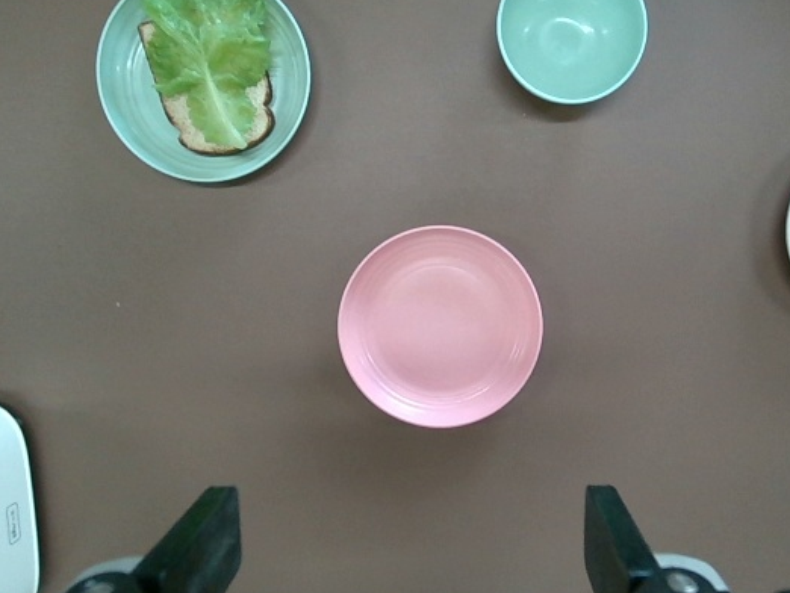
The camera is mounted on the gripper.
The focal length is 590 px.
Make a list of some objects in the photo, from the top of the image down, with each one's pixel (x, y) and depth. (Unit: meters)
1. bread slice: [176, 109], 0.547 m
2. pink plate: [441, 325], 0.590 m

